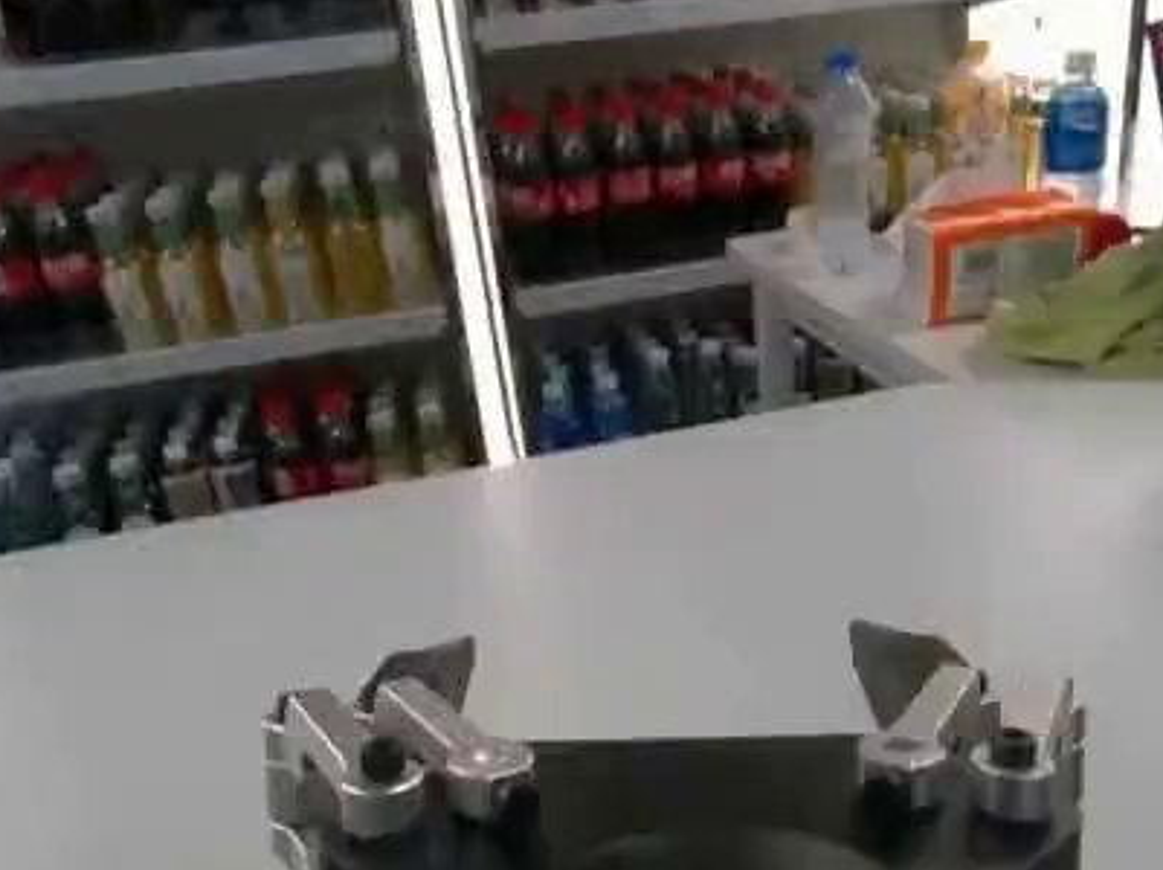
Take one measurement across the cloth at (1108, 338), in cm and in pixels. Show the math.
True span ~ 8.5 cm
Opposite edges: (1079, 273), (1125, 376)
Apparent span = sqrt((1125 - 1079)**2 + (376 - 273)**2) = 113 px
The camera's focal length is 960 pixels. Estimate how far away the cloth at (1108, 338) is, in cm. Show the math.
Depth = focal length * true span / apparent span = 960 * 8.5 / 113 = 72.2 cm
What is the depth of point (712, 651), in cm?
44.1
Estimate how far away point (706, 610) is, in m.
0.472
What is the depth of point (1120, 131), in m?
1.404
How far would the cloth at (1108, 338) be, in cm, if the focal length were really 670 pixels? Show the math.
Depth = focal length * true span / apparent span = 670 * 8.5 / 113 = 50.4 cm
